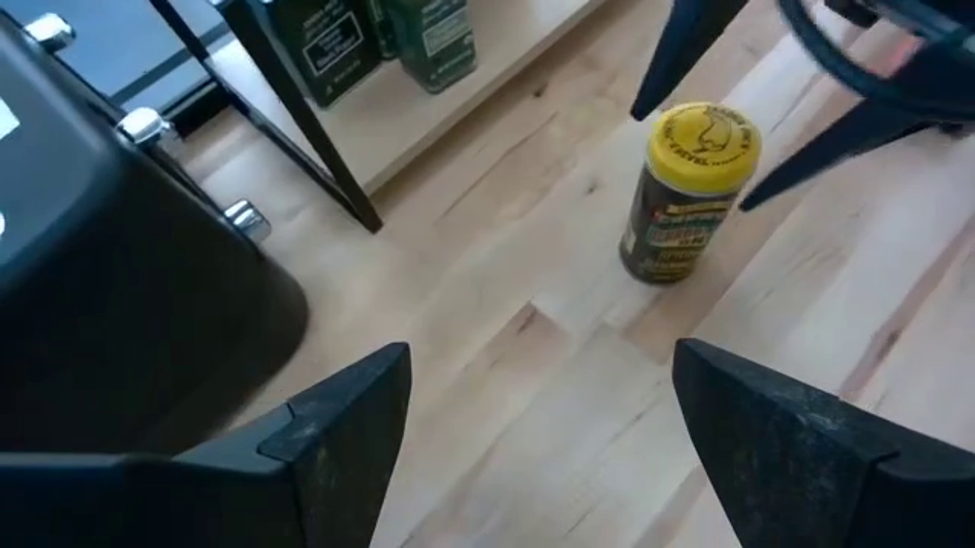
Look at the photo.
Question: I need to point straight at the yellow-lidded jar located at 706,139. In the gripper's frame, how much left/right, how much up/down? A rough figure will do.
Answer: Right: 9 cm, then up: 4 cm.

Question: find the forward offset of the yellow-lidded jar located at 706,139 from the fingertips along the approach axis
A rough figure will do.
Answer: 13 cm.

